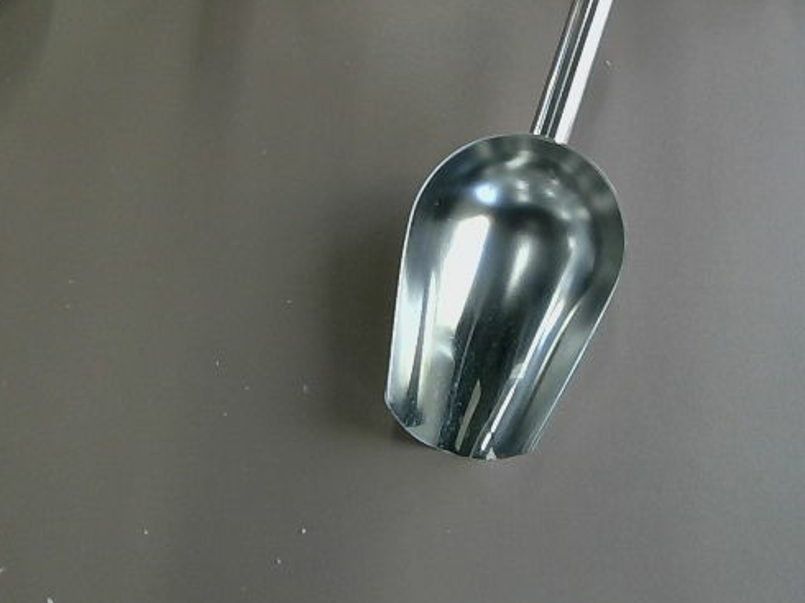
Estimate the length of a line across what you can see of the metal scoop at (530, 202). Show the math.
True span ≈ 8.8 cm
Endpoints: (425, 182), (622, 221)
Span in pixels = √((622 − 425)² + (221 − 182)²) = 201 px
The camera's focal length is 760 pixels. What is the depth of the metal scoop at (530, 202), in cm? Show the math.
Distance = focal length × true span ÷ span in pixels = 760 × 8.8 ÷ 201 = 33.3 cm
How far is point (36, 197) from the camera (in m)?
0.375
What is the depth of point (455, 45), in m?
0.399
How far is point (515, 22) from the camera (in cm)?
40.3
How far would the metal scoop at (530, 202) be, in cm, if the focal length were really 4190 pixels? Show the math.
Distance = focal length × true span ÷ span in pixels = 4190 × 8.8 ÷ 201 = 183.4 cm
